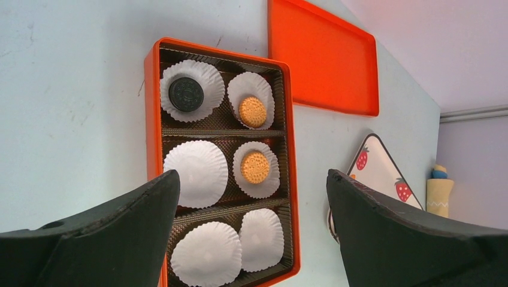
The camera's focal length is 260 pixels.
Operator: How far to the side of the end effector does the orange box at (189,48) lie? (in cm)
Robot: 7.8 cm left
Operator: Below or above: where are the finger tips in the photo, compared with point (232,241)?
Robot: above
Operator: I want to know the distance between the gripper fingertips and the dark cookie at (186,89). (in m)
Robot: 0.231 m
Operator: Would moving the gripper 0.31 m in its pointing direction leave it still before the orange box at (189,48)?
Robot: no
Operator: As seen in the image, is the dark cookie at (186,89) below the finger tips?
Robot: no
